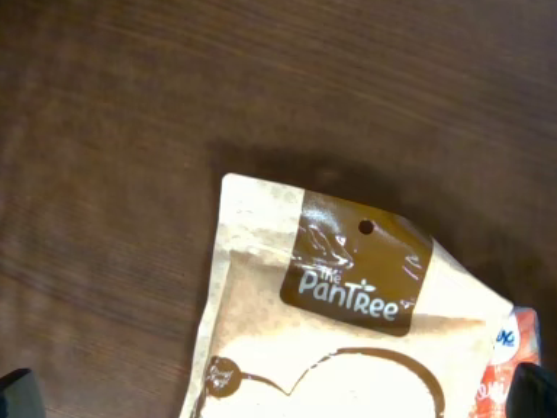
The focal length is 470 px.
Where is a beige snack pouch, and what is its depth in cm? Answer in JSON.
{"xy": [350, 325], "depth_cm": 24.5}
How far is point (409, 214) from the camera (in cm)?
27.1
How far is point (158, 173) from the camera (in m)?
0.276
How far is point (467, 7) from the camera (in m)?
0.275
